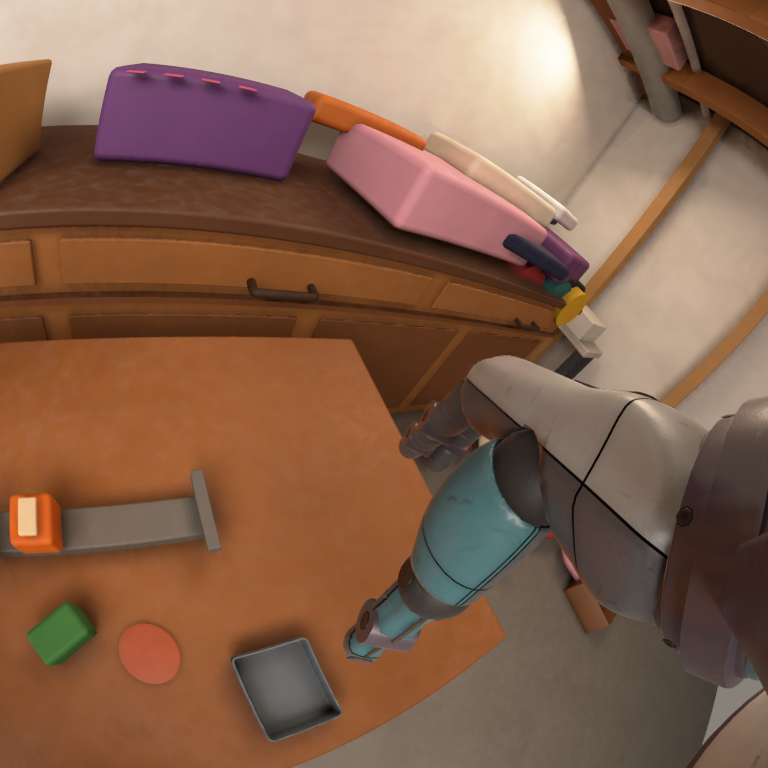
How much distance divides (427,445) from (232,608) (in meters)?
0.397

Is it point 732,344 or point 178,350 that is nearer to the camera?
point 178,350

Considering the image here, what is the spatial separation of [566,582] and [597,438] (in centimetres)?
225.7

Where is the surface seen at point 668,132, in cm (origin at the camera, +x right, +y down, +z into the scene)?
(216.3, -191.2, 147.9)

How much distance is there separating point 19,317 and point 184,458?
69.4cm

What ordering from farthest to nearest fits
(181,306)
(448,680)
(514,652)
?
(514,652) > (181,306) > (448,680)

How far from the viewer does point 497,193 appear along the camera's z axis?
4.186 feet

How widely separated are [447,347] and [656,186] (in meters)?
2.150

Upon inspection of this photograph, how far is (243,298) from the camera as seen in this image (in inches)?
34.76

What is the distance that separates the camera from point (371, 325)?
48.51 inches

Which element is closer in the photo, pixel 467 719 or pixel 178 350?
pixel 178 350

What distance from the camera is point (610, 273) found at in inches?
79.81

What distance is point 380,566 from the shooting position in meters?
0.529

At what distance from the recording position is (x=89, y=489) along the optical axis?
369 millimetres

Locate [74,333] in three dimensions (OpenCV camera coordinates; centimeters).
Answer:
(-84.3, -13.8, 66.9)

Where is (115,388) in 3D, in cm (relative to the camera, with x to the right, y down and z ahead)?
(-48.2, 0.8, 49.1)

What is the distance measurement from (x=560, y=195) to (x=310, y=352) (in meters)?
2.620

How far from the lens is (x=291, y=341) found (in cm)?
78.9

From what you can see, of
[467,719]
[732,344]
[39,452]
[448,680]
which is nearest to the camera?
[39,452]

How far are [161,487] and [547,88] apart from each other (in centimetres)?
260.7

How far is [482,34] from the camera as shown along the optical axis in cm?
106.6

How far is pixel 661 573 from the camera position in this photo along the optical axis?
46 mm

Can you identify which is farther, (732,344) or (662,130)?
(662,130)
